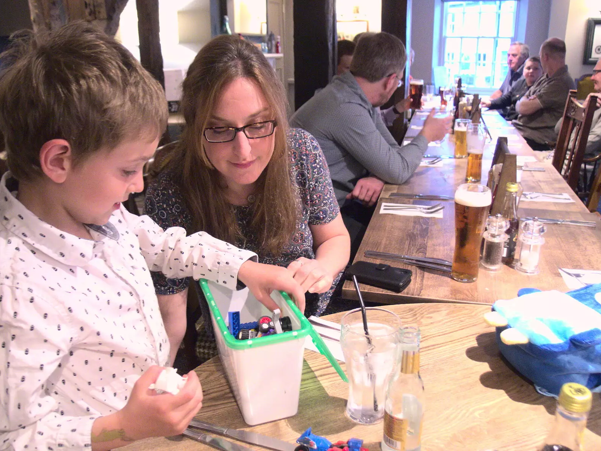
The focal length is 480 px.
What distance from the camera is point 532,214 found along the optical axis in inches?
76.9

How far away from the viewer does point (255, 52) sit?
1.39 m

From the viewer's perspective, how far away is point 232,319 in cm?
98

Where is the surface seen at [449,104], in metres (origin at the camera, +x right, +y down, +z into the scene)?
(1.72, -1.39, 5.56)

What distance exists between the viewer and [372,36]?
9.57ft

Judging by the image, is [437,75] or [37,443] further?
[437,75]

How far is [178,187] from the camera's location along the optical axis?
147 centimetres

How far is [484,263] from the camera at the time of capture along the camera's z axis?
1.46 m

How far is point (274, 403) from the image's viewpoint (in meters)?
0.83

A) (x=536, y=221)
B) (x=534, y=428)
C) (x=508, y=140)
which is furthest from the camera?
(x=508, y=140)

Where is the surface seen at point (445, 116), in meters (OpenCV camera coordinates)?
(0.92, -0.69, 3.05)

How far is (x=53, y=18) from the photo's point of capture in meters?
3.35

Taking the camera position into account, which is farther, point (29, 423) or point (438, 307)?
point (438, 307)

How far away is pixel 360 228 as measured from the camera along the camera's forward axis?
262 cm

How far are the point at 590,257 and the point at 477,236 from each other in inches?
18.3

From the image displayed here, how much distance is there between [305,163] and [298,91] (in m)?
3.09

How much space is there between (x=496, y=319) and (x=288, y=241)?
0.75m

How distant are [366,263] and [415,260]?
6.4 inches

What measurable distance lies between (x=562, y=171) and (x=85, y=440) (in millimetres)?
3935

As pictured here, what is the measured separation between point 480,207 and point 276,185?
589mm

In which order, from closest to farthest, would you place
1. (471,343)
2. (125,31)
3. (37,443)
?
(37,443) < (471,343) < (125,31)

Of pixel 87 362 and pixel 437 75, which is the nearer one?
pixel 87 362

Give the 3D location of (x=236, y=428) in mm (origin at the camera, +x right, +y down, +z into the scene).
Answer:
(-111, 351, 836)
